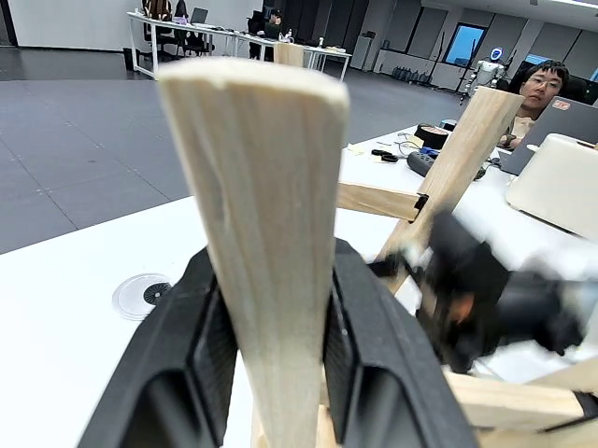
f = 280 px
Measured in 3D, the distance from the leg located at (x=263, y=206) to point (x=450, y=348) is 7 inches.
The vector from point (x=47, y=355) to point (x=314, y=360) has a length of 10 inches.
The distance between the lens and the leg located at (x=263, y=206) is 2 inches.
